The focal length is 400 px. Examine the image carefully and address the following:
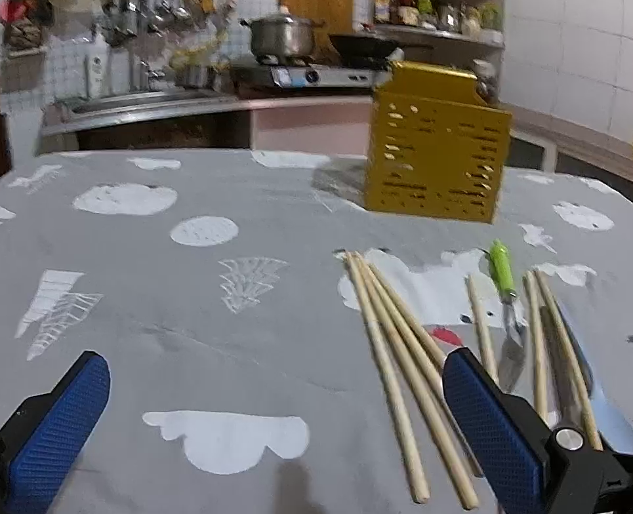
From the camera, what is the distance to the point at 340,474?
16.6 centimetres

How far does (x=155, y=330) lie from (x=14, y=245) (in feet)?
0.64

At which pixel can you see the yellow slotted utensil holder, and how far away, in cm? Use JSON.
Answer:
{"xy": [435, 158], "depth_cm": 41.0}

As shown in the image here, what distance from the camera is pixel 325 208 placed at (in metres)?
0.43

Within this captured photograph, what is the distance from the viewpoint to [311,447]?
0.585 ft

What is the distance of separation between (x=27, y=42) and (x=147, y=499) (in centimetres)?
141.5

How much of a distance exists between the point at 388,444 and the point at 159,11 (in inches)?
62.90

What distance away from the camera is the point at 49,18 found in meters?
1.00

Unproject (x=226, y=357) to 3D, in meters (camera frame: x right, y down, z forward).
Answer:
(-0.051, 0.059, 0.226)

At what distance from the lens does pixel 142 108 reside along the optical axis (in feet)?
3.23

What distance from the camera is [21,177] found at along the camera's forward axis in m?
0.44

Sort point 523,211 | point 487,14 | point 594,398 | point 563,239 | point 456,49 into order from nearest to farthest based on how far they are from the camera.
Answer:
point 594,398 → point 563,239 → point 523,211 → point 487,14 → point 456,49

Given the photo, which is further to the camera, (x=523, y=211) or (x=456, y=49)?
(x=456, y=49)

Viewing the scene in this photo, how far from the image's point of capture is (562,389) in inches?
8.30

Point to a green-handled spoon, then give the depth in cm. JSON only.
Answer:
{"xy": [504, 276], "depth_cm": 31.2}

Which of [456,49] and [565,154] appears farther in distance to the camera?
[456,49]

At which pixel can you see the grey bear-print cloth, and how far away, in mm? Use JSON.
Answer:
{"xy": [156, 309], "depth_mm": 256}

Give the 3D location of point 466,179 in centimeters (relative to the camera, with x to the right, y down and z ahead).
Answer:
(16.5, -8.3, 41.8)

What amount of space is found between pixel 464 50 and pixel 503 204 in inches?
73.85

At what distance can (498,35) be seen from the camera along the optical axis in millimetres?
1737
